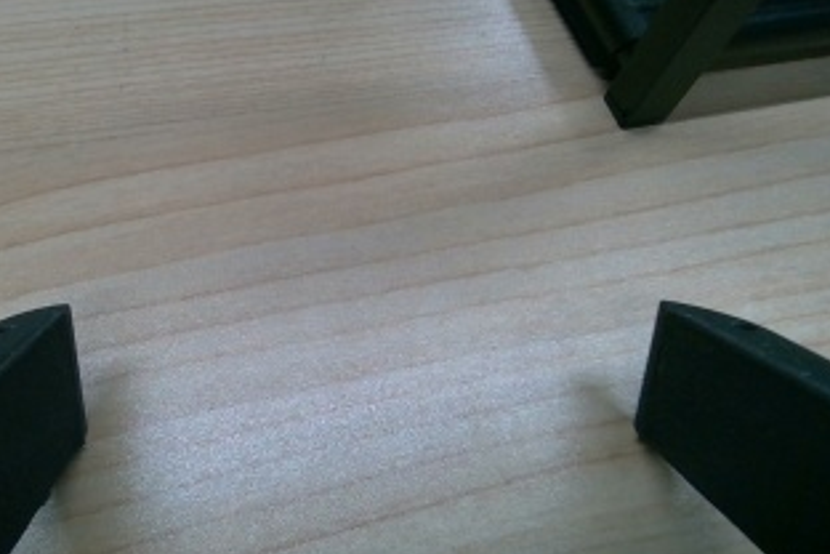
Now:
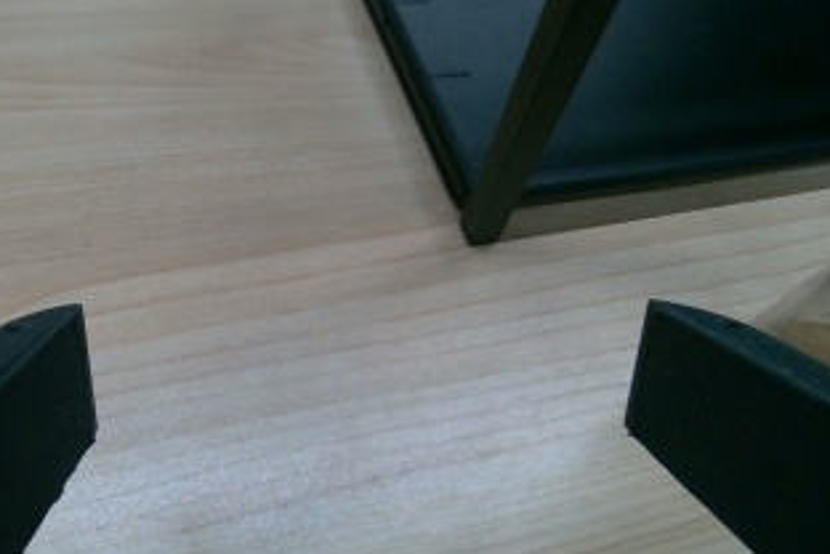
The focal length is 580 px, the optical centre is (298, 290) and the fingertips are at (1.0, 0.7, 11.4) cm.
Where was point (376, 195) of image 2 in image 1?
[479, 59]
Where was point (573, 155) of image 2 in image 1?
out of view
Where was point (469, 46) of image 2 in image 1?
out of view
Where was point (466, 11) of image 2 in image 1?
out of view
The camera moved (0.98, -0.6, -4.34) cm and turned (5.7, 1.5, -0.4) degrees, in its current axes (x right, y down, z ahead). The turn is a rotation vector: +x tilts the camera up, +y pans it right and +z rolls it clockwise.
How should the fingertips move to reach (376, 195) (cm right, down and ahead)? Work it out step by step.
Same point in image 1: (479, 59)
Lens distortion: small
With the camera's turn undone = (479, 59) rotated by (-5.7, -1.5, 0.4) degrees = (458, 126)
Parallax in x = 458 - 376 = 82 px
Pixels from centre = 458 - 298 = 160 px
Depth = (focal length × move right - pixels from centre × move ahead) / parallax = (580 × 0.98 - 160 × (-4.34)) / 82 = (568.4 - (-694.4)) / 82 = 1262.8 / 82 = 15.4 cm
Right of the camera = (x - centre x) × depth / focal length = (376 - 298) × 15.4 / 580 = 2.1 cm
Down from the camera = (y - centre y) × depth / focal length = (195 - 290) × 15.4 / 580 = -2.5 cm
Offset = (right, down, depth) - fingertips = (2.1, -2.5, 15.4) - (1.0, 0.7, 11.4) = (1.1, -3.2, 4.0) cm
Would closing now pinch that exact spot? no
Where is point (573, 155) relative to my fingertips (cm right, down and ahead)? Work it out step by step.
Same point in image 1: out of view, so can't triangulate
Depth ≈ 14.6 cm
Right of the camera = (x - centre x) × depth / focal length = (573 - 298) × 14.6 / 580 = 6.9 cm
Down from the camera = (y - centre y) × depth / focal length = (155 - 290) × 14.6 / 580 = -3.4 cm
Offset = (right, down, depth) - fingertips = (6.9, -3.4, 14.6) - (1.0, 0.7, 11.4) = (5.9, -4.1, 3.2) cm
Would closing now pinch that exact spot? no
